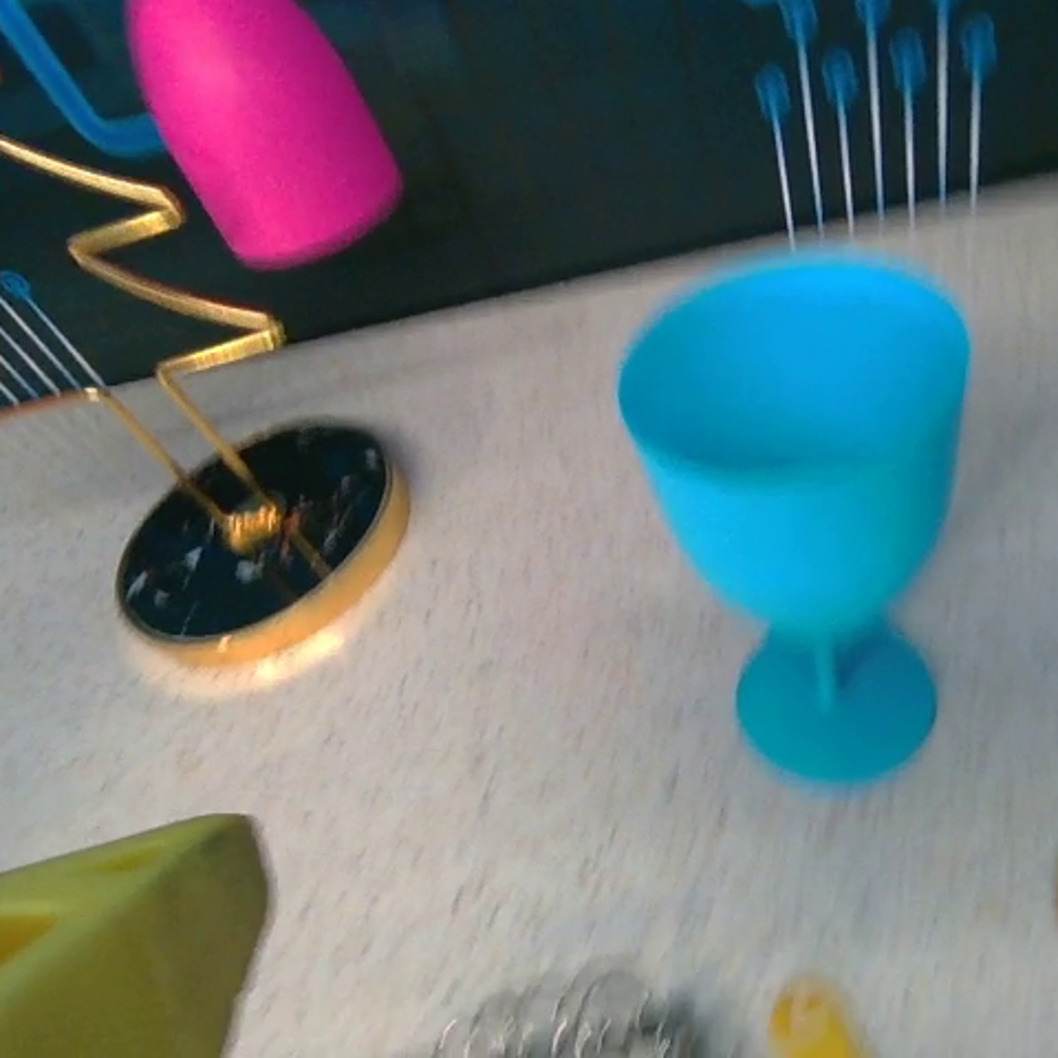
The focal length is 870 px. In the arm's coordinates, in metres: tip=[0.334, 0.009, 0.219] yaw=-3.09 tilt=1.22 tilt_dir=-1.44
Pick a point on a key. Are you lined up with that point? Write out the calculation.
Key: at (812, 1019)
Going straight down, the gripper lands: below the image
Error right in the image ~ 0.003 m
Error up in the image ~ 0.034 m
Image right, in the arm's axes = (cos(yaw), sin(yaw)) = (cos(-3.09), sin(-3.09)) = (-0.999, -0.052)
Image up, in the arm's axes = (-sin(yaw), cos(yaw)) = (0.052, -0.999)
Move = error right * image right + error up * image up = 0.003 * (-0.999, -0.052) + 0.034 * (0.052, -0.999) = (-0.001, -0.034) m
New position = tip + move = (0.334, 0.009) + (-0.001, -0.034) = (0.333, -0.025) m
Distance to move = sqrt((-0.001)**2 + (-0.034)**2) = 0.034 m
Lined up (within 0.02 m)? 0.034 >= 0.02, so no
